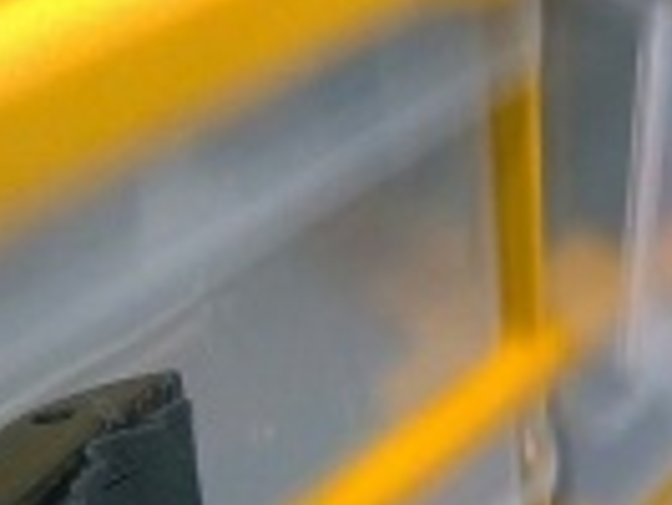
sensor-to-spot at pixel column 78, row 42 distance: 4.4in
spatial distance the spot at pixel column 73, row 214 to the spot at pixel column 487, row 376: 4.0in
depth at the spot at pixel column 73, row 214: 4.8in
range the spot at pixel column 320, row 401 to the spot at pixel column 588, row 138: 2.3in
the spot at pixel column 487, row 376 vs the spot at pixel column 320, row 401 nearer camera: The spot at pixel column 320, row 401
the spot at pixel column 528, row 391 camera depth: 8.1in
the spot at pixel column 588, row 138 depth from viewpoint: 6.5in
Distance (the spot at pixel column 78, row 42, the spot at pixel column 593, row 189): 3.4in
